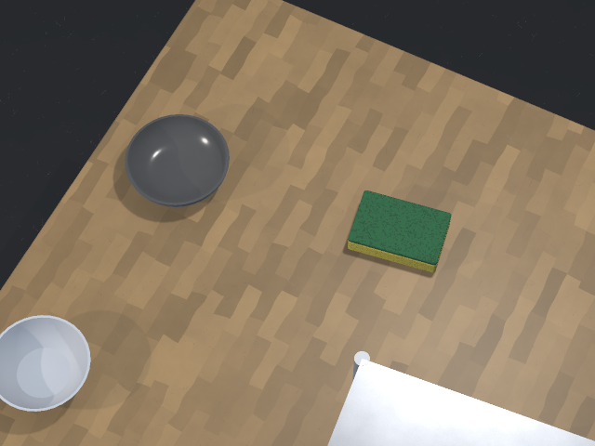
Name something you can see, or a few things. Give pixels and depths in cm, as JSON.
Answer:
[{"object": "bowl", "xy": [42, 362], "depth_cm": 168.5}]

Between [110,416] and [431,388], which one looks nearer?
[431,388]

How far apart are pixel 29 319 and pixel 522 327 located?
1.917 feet

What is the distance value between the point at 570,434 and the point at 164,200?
2.194 ft

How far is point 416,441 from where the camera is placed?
4.251 ft

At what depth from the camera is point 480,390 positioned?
1.666 m

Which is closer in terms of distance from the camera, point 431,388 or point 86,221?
point 431,388

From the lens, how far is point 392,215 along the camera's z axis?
1.743 meters

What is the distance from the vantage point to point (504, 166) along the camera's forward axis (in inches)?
71.01

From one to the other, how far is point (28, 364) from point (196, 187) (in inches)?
12.00

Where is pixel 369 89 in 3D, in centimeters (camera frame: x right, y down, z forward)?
(9.4, -17.4, 185.9)

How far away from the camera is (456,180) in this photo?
179.5 centimetres

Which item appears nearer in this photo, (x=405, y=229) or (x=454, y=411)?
(x=454, y=411)

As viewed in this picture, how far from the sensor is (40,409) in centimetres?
162.4

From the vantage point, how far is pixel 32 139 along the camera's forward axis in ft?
9.360

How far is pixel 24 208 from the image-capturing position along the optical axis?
109.51 inches

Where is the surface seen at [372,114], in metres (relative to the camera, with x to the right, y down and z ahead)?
(0.097, -0.140, 1.841)

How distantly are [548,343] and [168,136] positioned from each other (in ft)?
1.774
